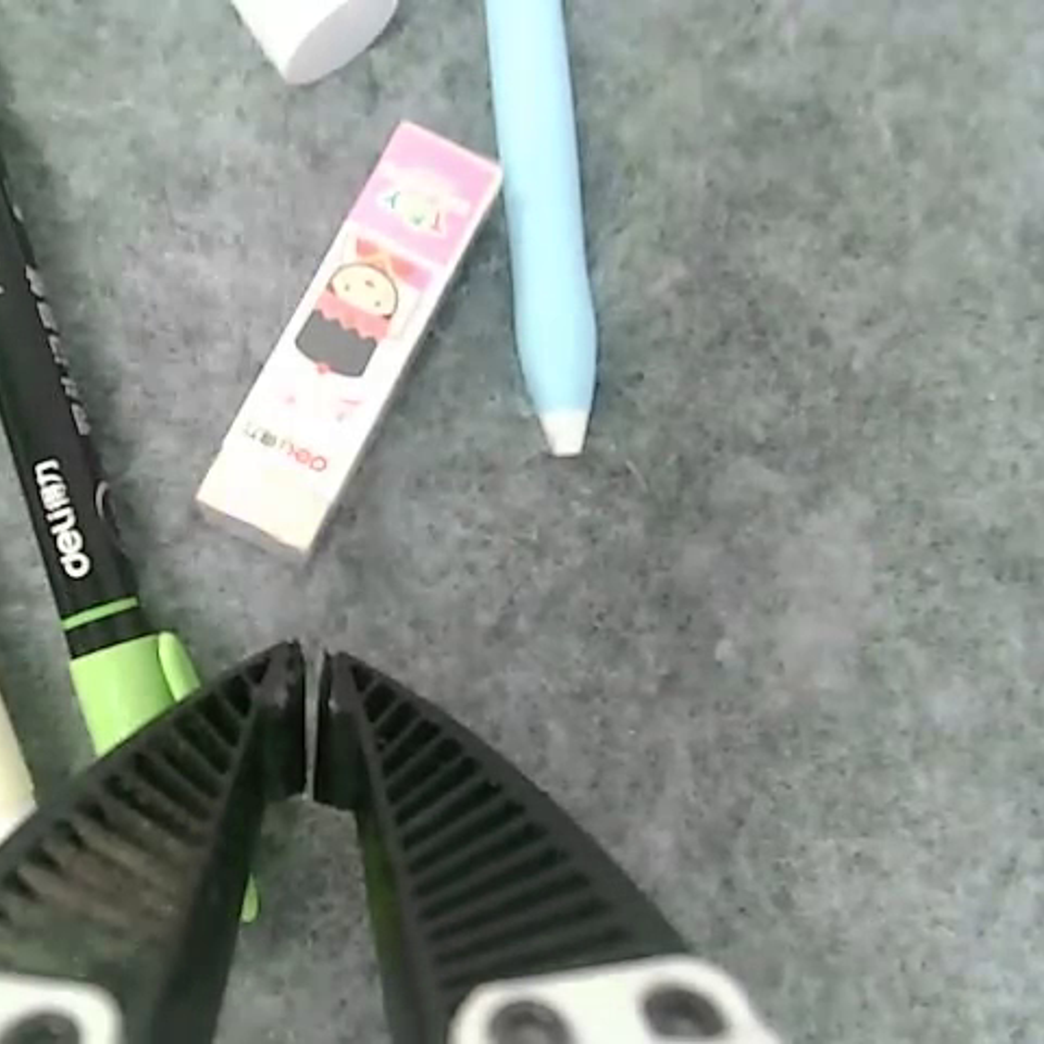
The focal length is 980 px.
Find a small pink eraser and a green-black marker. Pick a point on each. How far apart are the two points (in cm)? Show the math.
Small pink eraser: pixel (314, 407), depth: about 12.5 cm
Green-black marker: pixel (131, 668), depth: about 12.4 cm
Gap in the image plane: about 4.0 cm
Depth gap = 12.5 - 12.4 = 0.1 cm
Straight-line distance = sqrt(gap in the image plane^2 + depth gap^2) = sqrt(4.0^2 + 0.1^2) = 4.0 cm
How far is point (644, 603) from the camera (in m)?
0.14
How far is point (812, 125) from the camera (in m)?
0.15
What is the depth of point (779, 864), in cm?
14.3
